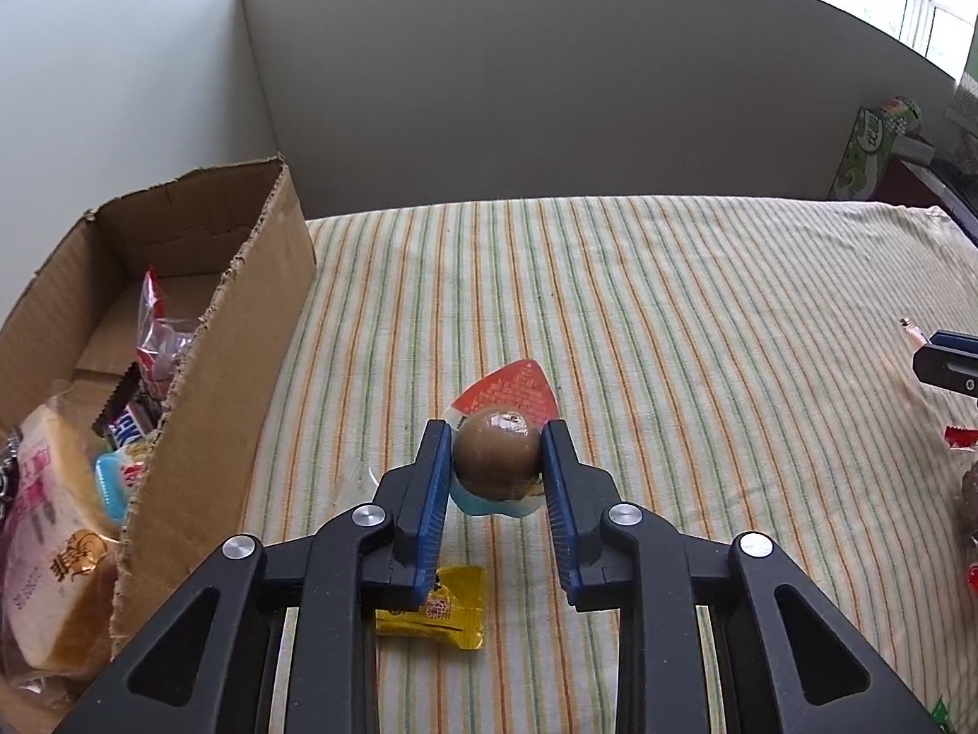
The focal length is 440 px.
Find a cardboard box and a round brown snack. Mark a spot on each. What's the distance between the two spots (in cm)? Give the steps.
Cardboard box: at (223, 235), depth ≈ 20.3 cm
Round brown snack: at (495, 445), depth ≈ 10.5 cm
Offset across the image ≈ 16.9 cm
Depth offset = 20.3 - 10.5 = 9.8 cm
Distance = sqrt(offset across the image^2 + depth offset^2) = sqrt(16.9^2 + 9.8^2) = 19.5 cm
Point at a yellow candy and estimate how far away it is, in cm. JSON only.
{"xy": [451, 615], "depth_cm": 10.5}
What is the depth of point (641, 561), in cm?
6.2
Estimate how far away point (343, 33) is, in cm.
48.2
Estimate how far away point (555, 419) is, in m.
0.12
